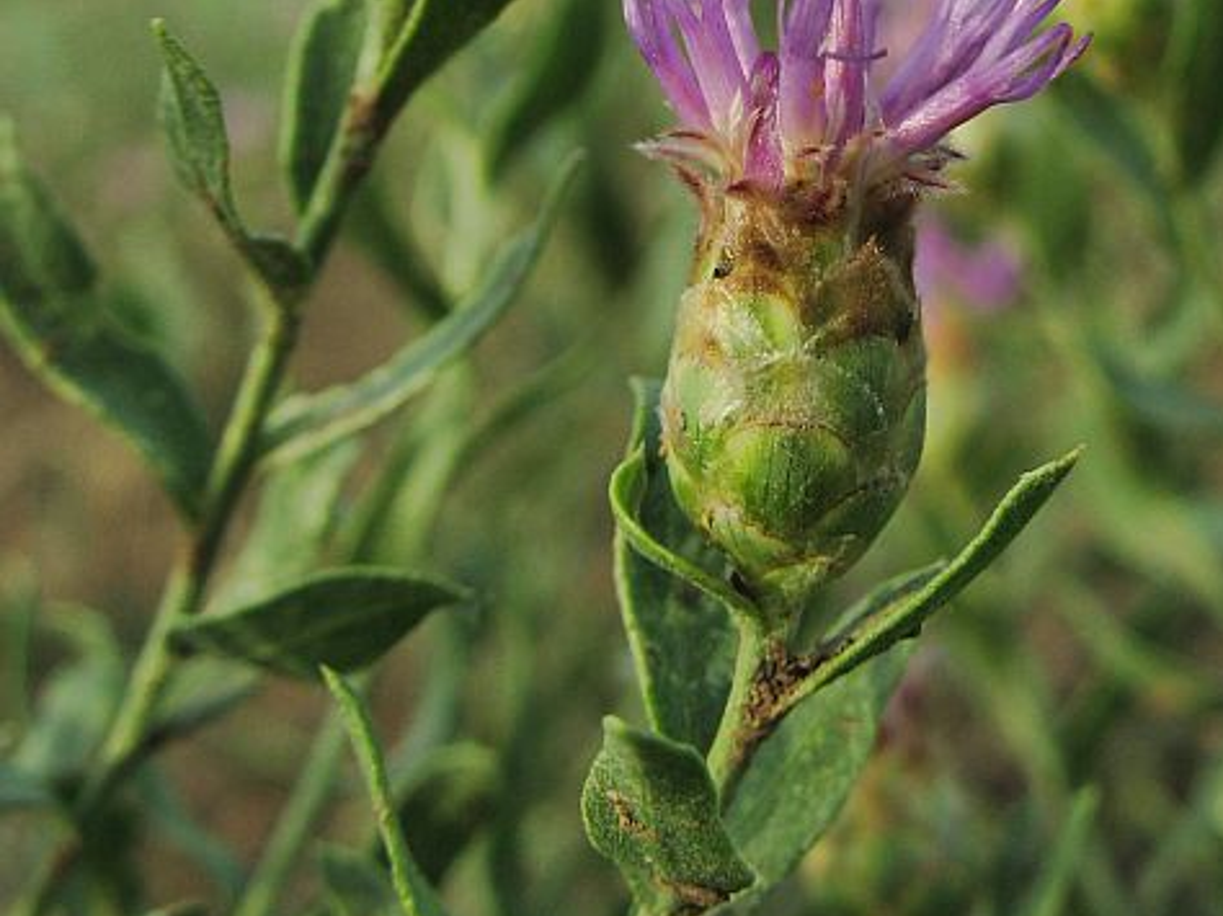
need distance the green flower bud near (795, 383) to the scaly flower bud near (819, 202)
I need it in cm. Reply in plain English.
0.6 cm
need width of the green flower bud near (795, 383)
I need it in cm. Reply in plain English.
My estimate is 0.7 cm.
